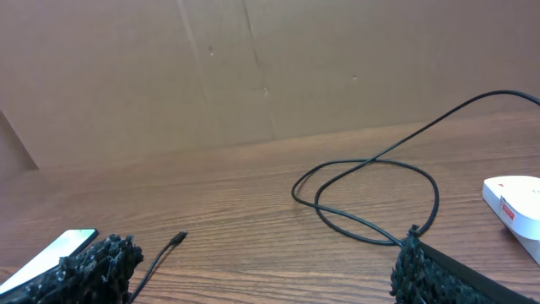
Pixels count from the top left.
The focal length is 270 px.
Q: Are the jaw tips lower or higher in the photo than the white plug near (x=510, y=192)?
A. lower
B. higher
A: A
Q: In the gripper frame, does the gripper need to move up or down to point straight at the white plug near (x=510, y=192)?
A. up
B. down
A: B
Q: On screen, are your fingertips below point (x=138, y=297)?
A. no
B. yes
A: A
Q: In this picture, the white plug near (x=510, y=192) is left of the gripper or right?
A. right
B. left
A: A
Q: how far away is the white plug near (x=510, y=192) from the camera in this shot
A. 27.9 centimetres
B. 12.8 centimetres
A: A
